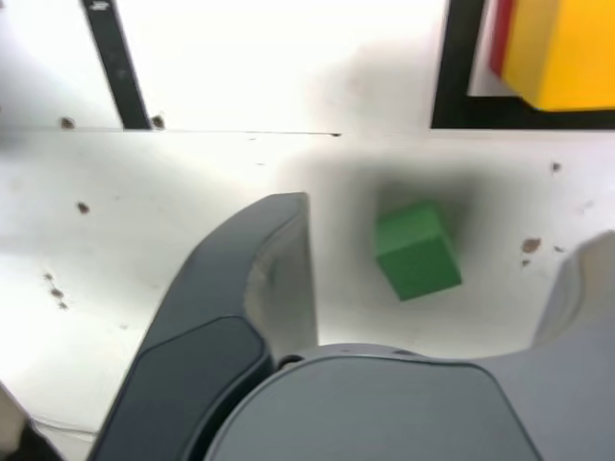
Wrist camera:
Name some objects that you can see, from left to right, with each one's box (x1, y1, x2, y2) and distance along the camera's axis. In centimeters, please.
green cube: [376, 202, 462, 301]; 21.1 cm
red block: [490, 0, 516, 77]; 17.4 cm
yellow block: [503, 0, 615, 110]; 11.5 cm

